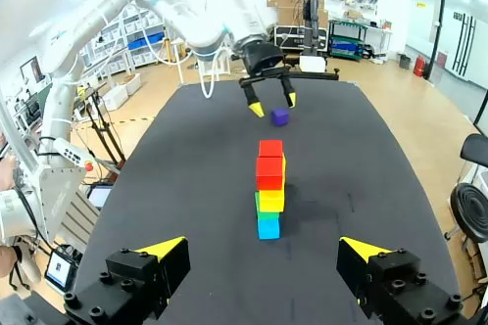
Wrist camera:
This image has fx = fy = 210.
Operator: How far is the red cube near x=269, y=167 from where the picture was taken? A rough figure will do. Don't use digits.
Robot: Two hundred forty-two millimetres
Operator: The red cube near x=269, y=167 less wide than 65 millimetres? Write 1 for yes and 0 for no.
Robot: 1
